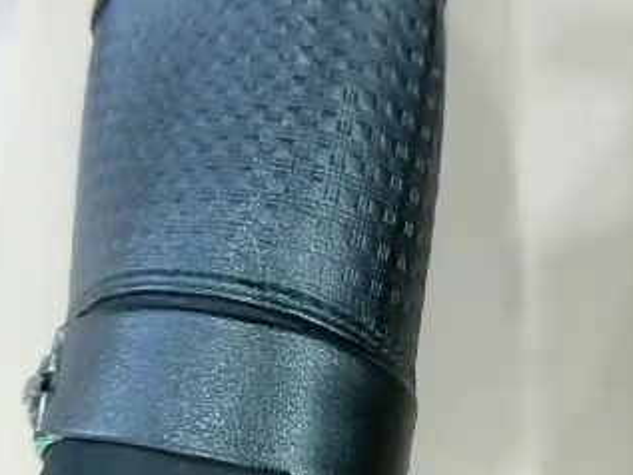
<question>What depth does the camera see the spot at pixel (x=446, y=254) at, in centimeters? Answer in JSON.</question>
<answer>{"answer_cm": 22.2}</answer>
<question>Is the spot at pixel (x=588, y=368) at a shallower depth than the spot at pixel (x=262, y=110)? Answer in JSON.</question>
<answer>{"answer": false}</answer>
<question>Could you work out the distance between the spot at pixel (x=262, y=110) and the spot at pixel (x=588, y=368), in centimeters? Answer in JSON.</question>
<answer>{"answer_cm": 14.9}</answer>
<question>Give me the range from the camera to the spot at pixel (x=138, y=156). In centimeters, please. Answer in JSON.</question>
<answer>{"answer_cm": 12.0}</answer>
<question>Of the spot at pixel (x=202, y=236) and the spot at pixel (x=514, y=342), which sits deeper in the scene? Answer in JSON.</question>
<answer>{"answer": "spot at pixel (x=514, y=342)"}</answer>
